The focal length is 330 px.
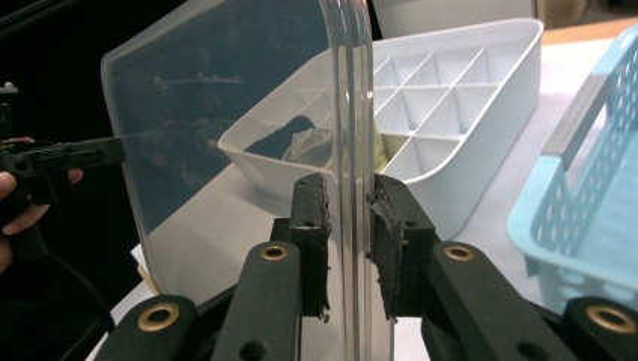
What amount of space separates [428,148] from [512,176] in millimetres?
75

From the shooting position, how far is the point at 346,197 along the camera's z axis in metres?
0.094

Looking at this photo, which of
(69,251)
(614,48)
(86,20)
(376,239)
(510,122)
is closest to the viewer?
(376,239)

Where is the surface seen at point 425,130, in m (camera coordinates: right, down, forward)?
(0.097, -0.045, 0.296)

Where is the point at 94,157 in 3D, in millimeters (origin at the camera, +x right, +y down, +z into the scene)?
(-205, -21, 297)

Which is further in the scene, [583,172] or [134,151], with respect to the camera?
[134,151]

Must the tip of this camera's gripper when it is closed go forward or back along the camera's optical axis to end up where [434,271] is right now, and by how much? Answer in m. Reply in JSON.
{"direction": "back", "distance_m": 0.042}

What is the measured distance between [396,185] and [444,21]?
64.83 inches

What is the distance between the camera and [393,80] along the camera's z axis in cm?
44.6

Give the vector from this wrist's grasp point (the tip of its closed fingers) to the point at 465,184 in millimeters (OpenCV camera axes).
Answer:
(99, -4, 125)

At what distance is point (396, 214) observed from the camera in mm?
83

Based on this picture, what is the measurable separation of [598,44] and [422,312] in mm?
438

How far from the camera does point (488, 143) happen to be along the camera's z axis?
0.819 ft

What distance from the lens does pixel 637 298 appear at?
0.397 feet

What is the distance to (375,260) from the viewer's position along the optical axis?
0.094 m

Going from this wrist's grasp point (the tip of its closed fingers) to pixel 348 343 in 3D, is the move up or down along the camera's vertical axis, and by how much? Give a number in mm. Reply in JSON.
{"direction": "down", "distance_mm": 44}

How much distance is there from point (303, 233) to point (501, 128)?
24.8 cm

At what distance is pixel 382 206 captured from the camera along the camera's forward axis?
0.093 m

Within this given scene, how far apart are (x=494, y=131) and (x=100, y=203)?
1.269 m

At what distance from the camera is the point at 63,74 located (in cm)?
100.4

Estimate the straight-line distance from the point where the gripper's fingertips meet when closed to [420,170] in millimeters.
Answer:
204

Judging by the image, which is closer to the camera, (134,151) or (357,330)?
(357,330)

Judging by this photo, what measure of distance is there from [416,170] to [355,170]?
0.216 metres

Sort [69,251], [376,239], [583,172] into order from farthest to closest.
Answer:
[69,251], [583,172], [376,239]

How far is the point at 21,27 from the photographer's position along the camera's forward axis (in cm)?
92.3

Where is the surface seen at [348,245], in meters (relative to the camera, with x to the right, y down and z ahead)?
(0.009, 0.019, 0.096)

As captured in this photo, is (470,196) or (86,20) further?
(86,20)
